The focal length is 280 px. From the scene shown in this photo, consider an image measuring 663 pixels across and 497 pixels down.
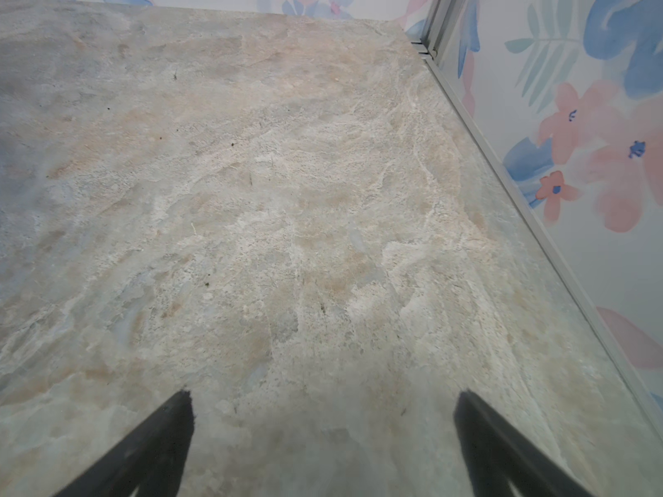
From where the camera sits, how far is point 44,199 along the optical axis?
19.9cm

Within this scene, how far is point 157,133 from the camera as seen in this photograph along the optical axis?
0.247 m

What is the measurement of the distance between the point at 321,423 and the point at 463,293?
5.10 inches

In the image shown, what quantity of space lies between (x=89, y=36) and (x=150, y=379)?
37.4cm

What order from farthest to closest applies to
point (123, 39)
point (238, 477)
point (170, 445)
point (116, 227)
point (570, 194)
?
point (123, 39) > point (570, 194) > point (116, 227) > point (238, 477) > point (170, 445)

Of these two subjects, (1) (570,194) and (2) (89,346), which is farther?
(1) (570,194)

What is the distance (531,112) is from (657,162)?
0.132 metres

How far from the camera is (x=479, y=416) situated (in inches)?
3.24

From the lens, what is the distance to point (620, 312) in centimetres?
25.6

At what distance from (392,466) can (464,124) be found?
1.037 feet

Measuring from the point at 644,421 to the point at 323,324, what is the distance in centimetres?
20.9

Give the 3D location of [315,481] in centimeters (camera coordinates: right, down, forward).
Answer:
(-0.8, 11.0, 14.1)

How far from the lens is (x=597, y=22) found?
25.3 cm

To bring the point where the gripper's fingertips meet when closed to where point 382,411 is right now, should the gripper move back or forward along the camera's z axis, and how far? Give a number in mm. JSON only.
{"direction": "forward", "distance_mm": 66}

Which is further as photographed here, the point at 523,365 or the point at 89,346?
the point at 523,365

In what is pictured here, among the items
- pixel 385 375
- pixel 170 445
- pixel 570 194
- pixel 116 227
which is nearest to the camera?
pixel 170 445

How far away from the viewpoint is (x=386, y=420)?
0.159m

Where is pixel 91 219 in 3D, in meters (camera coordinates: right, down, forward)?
(-0.172, -0.020, 0.196)

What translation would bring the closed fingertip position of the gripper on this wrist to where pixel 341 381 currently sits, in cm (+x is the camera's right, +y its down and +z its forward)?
(0.8, 2.4, 7.1)

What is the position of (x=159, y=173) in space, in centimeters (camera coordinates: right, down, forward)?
(-14.0, -5.7, 22.4)

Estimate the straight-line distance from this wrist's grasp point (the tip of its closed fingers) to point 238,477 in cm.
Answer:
8.3

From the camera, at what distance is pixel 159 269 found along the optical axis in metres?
0.185

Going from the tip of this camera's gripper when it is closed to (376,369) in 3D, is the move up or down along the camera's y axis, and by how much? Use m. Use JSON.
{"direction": "down", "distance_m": 0.020}

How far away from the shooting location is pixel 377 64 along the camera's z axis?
1.171 feet

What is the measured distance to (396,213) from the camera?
236 millimetres

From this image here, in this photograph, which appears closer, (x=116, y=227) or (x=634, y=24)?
(x=116, y=227)

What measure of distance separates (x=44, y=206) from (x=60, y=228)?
1.01 inches
